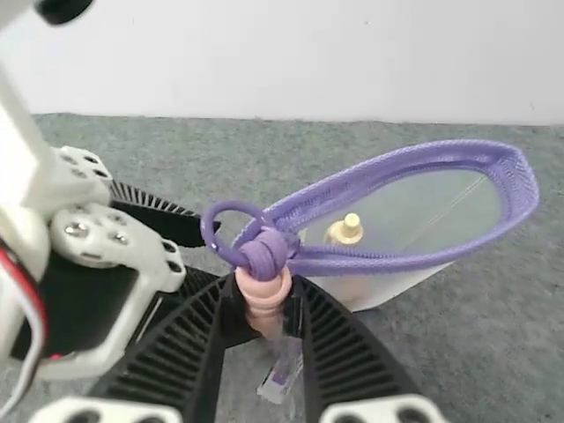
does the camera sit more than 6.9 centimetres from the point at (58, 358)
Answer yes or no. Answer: Yes.
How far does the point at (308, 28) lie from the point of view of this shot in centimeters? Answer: 46.6 centimetres.
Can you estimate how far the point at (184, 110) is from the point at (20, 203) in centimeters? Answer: 45.1 centimetres.
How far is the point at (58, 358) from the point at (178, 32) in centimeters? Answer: 43.6 centimetres.
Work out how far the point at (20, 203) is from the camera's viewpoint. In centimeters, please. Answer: 10.6 centimetres.
